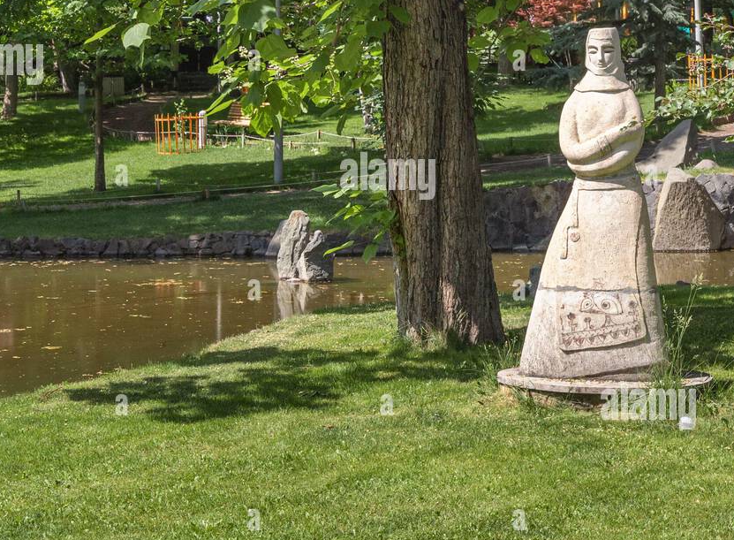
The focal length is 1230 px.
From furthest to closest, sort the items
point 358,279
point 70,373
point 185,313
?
point 358,279, point 185,313, point 70,373

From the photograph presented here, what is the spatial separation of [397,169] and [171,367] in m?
3.20

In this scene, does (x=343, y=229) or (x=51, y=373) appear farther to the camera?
(x=343, y=229)

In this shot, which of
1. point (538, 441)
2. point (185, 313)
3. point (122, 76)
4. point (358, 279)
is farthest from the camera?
point (122, 76)

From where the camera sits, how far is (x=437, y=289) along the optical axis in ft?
39.2

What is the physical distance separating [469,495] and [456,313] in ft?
14.1

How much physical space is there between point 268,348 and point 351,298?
20.0 feet

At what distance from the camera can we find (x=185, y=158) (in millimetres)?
42049

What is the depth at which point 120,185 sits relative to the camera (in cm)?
3677

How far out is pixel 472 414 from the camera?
964 cm

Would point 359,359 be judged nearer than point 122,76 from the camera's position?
Yes

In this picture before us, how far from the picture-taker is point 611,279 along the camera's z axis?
923 cm

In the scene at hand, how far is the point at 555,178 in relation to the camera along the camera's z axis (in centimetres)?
2959

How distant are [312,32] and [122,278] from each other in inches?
431

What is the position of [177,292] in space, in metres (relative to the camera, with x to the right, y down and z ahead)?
(-3.19, 0.38, 20.76)

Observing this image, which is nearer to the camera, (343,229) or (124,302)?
(124,302)

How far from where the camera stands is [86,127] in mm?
48999

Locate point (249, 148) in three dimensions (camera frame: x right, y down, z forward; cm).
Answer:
(-417, -433, 4346)

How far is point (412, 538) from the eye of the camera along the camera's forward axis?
6.94 meters

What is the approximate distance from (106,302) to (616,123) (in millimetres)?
12199

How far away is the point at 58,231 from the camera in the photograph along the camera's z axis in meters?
27.8

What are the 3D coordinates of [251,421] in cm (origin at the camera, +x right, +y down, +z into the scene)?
(-93, 121, 993)

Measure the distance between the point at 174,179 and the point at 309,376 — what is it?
26857 millimetres
